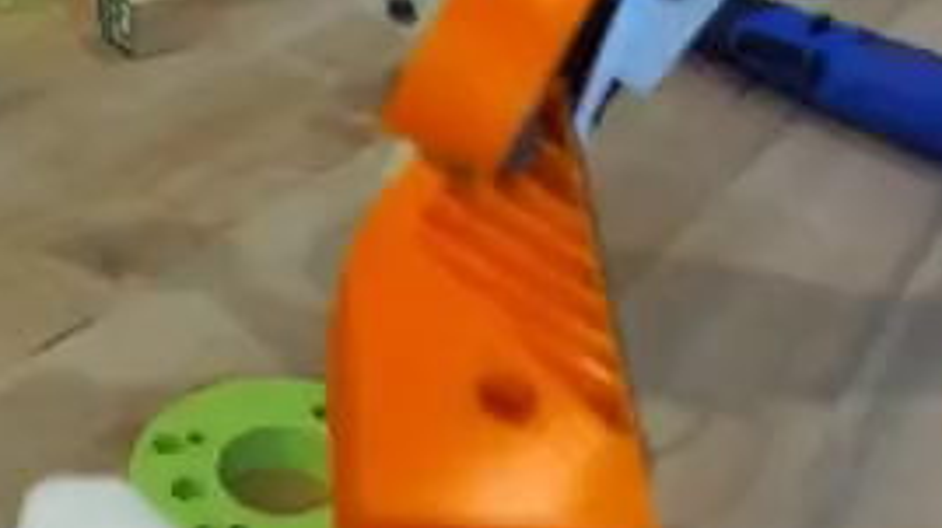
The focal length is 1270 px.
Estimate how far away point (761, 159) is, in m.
0.60
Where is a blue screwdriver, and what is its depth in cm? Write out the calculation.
Pixel: (908, 92)
Opposite edges: (876, 134), (905, 47)
Size in the image = √((905 − 876)² + (134 − 47)²) = 92 px
Actual size ≈ 4.2 cm
Distance from the camera = focal length × actual size / size in the image = 1270 × 4.2 / 92 = 58.0 cm
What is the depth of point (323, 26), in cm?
66.1
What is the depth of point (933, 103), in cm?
60.1
